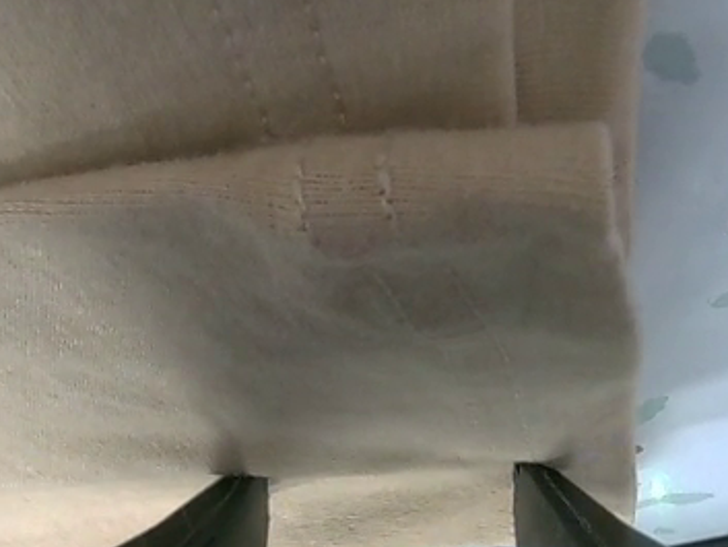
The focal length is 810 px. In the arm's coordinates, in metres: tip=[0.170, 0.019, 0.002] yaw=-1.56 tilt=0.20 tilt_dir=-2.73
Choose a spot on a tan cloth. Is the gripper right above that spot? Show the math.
Tan cloth: at (1, 337)
Where the gripper would land: (388, 473)
Offset right in the picture ≈ -0.045 m
Offset up in the picture ≈ 0.058 m
Picture right, in the arm's axes = (cos(yaw), sin(yaw)) = (cos(-1.56), sin(-1.56)) = (0.011, -1.000)
Picture up, in the arm's axes = (-sin(yaw), cos(yaw)) = (1.000, 0.011)
Move = offset right * picture right + offset up * picture up = -0.045 * (0.011, -1.000) + 0.058 * (1.000, 0.011) = (0.058, 0.046) m
Target = tip + move = (0.170, 0.019) + (0.058, 0.046) = (0.228, 0.065) m
Distance to move = sqrt(0.058^2 + 0.046^2) = 0.074 m
Lined up (within 0.02 m)? 0.074 >= 0.02, so no
